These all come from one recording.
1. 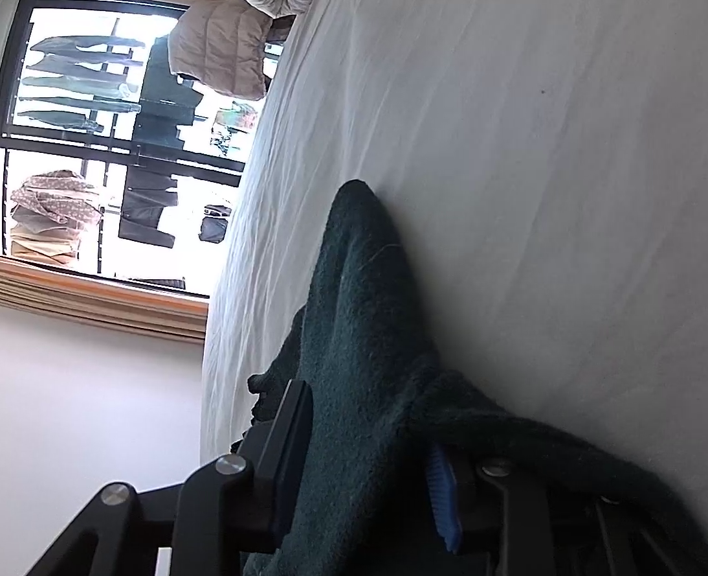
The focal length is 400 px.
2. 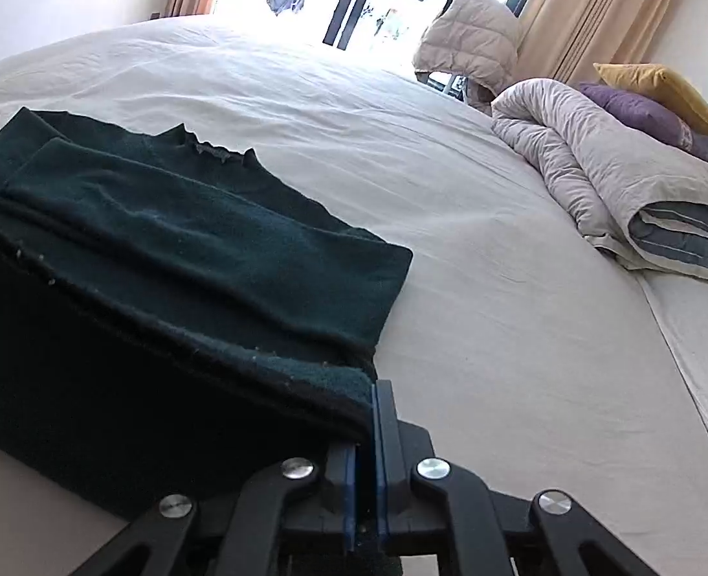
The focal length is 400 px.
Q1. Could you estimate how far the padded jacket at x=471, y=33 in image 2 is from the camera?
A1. Depth: 168 centimetres.

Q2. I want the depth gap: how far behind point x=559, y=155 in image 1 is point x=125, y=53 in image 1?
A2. I'd say 204 centimetres.

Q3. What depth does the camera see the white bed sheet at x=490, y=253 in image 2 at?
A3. Maybe 52 centimetres.

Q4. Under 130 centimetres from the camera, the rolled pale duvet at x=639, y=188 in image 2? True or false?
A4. true

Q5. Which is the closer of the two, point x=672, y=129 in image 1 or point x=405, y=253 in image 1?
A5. It's point x=672, y=129 in image 1.

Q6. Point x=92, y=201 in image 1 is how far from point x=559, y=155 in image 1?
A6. Around 322 centimetres.

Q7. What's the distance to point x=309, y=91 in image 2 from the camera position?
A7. Maybe 76 centimetres.

